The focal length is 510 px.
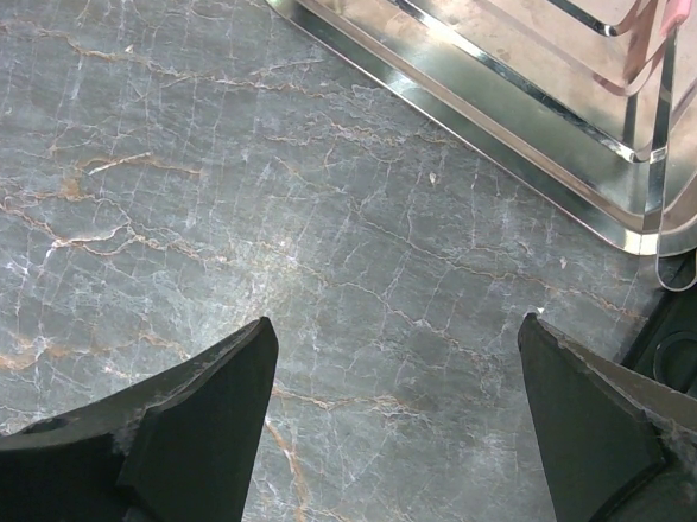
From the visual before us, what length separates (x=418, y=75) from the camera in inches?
9.78

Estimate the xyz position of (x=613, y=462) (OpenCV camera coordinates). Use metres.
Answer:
(0.045, 0.034, 0.081)

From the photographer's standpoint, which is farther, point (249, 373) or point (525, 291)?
point (525, 291)

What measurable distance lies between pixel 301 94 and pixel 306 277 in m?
0.090

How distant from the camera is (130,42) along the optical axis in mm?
276

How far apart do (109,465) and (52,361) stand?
23.0 cm

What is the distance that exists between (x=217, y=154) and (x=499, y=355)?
0.167 m

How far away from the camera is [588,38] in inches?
9.34

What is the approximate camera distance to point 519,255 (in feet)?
0.762

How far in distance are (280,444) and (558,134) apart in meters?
0.196

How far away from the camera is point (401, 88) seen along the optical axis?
24.9 cm

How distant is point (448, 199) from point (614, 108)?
9.0 centimetres

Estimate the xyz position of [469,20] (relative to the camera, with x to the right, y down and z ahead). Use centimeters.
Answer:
(6.0, -11.8, 24.8)

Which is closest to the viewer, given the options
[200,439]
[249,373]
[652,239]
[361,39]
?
[200,439]

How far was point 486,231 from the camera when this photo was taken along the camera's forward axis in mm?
236

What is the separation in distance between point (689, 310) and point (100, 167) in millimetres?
283

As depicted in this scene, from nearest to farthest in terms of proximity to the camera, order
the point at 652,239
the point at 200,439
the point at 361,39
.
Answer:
1. the point at 200,439
2. the point at 652,239
3. the point at 361,39

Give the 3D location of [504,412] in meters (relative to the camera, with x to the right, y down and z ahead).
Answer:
(0.071, 0.069, 0.226)

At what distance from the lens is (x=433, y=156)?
9.60 inches

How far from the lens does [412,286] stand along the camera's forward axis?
239 mm

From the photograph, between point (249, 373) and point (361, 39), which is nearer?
point (249, 373)

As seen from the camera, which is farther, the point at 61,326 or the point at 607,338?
the point at 61,326

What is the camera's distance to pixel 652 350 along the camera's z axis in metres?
0.201
